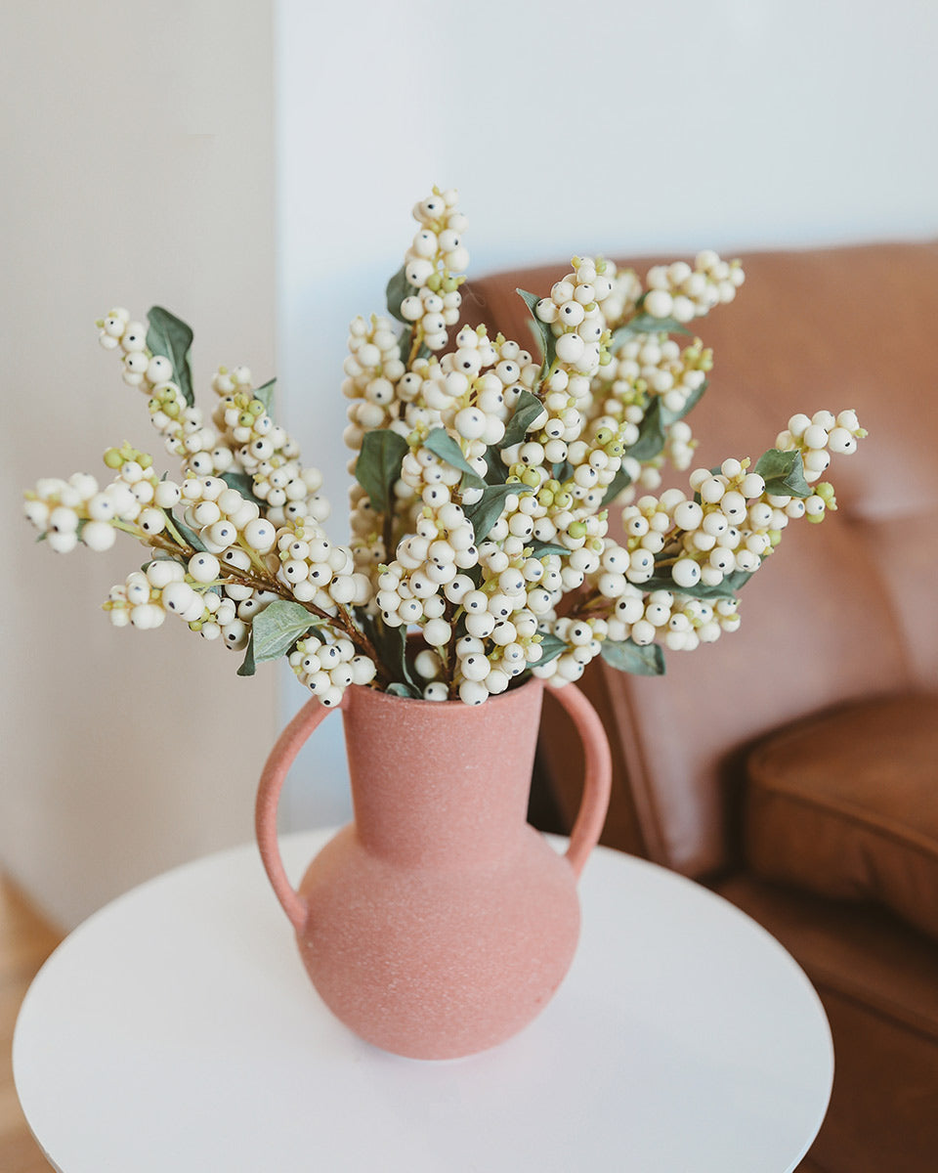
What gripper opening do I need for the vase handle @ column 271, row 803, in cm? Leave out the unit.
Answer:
1.1
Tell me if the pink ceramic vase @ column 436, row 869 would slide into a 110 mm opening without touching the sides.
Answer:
no
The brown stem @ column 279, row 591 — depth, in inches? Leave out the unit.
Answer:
34.8
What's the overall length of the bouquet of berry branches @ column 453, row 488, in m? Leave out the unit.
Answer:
0.428
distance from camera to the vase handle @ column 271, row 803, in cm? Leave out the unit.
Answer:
95.5
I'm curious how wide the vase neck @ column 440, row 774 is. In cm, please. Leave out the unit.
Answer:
9.8
